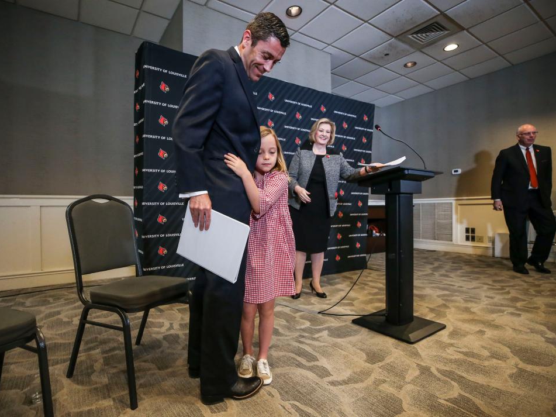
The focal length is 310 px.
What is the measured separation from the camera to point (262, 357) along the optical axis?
1.44m

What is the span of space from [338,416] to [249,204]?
2.78ft

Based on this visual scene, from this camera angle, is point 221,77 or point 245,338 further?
point 245,338

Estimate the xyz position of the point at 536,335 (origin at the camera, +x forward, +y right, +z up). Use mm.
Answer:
(1830, 1513, -743)

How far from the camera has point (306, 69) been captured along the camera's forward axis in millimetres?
4218

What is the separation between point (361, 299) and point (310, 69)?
311 centimetres

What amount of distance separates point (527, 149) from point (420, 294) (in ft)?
8.23

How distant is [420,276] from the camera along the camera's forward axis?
11.4 feet

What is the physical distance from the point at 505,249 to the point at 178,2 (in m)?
5.45

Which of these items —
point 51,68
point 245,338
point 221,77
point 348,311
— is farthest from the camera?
point 51,68

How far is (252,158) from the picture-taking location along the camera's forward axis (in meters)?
1.23

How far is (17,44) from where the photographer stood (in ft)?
10.7

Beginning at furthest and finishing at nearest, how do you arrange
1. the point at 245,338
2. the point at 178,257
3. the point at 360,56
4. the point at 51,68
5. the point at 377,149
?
the point at 377,149 > the point at 360,56 > the point at 51,68 > the point at 178,257 > the point at 245,338

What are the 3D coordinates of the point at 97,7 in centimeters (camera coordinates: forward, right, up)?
(334, -192, 213)

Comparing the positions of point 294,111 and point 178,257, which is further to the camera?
point 294,111

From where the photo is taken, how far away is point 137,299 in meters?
1.25

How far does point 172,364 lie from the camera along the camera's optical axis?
1542 mm

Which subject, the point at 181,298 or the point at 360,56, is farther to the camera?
the point at 360,56

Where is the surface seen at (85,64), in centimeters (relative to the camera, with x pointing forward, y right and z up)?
(355, -218, 163)

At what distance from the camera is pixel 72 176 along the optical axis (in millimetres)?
3479

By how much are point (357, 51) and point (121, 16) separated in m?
3.01

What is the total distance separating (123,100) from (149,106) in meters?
1.33

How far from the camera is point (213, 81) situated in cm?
107
